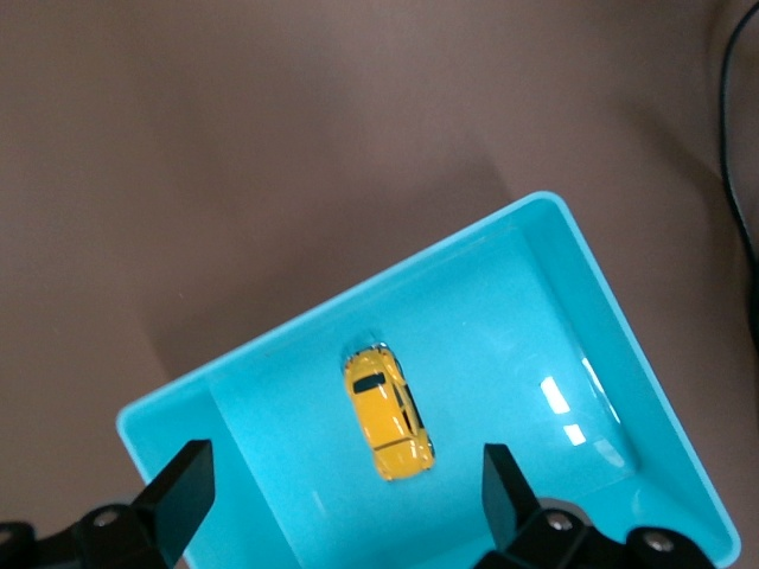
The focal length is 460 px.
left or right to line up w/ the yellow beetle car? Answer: right
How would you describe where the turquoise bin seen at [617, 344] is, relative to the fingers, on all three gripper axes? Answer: right 6.1 inches, up 0.4 inches, forward 4.5 inches
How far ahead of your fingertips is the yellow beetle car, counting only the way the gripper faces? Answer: 7.0 inches
